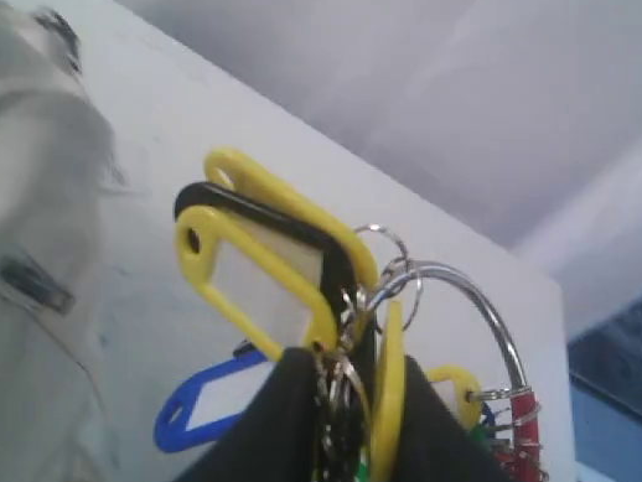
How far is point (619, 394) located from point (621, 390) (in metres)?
0.038

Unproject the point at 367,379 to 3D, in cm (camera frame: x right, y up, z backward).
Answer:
(0.8, -2.5, -11.0)

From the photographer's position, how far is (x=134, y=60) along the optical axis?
58.9 cm

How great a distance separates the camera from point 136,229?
0.452 metres

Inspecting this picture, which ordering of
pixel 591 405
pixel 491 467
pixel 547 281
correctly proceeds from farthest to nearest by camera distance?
pixel 591 405
pixel 547 281
pixel 491 467

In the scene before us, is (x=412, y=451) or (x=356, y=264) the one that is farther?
(x=356, y=264)

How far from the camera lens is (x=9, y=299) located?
0.283 meters

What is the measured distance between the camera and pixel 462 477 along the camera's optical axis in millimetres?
75

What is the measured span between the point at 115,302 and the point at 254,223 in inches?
11.61

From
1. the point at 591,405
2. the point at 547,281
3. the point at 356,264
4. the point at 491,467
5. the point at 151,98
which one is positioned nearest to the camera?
the point at 491,467

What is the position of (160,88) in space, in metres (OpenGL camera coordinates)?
(-0.150, 0.143, -0.581)

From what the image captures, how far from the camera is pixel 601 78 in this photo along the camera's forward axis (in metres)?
0.638

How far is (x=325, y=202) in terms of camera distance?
1.945ft

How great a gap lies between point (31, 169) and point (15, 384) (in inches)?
4.95

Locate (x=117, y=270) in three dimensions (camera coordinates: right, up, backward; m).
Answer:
(-0.137, -0.020, -0.420)

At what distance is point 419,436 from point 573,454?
521 mm

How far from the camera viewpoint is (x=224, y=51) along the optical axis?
2.404 feet

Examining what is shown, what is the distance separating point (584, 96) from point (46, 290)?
0.577 metres

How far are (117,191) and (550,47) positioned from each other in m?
0.458

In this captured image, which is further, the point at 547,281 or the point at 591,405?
the point at 591,405

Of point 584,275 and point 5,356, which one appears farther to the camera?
point 584,275

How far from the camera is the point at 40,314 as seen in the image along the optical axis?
0.294 metres

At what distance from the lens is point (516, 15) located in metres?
0.622
